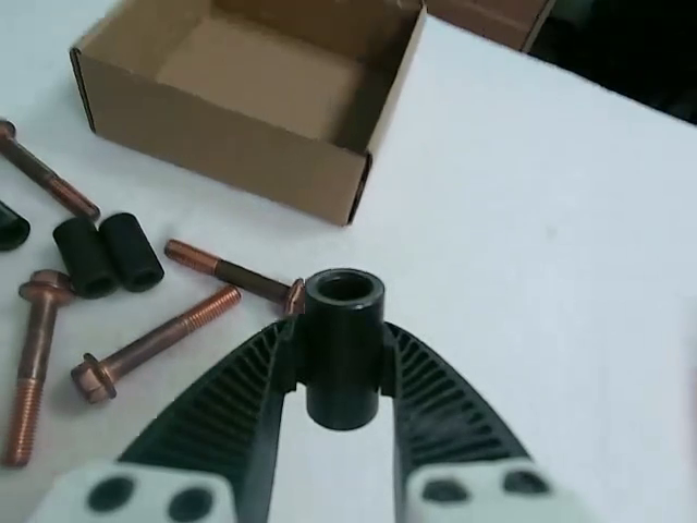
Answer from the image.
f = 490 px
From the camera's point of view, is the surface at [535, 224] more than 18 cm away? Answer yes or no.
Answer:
Yes.
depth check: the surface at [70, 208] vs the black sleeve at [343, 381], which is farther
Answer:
The surface at [70, 208].
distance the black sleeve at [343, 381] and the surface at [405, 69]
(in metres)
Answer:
Approximately 0.217 m.
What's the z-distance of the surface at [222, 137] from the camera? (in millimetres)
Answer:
Approximately 245 mm.
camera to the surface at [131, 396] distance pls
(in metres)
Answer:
Approximately 0.201 m.
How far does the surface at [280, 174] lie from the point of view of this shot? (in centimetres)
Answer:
Approximately 25.4 cm.
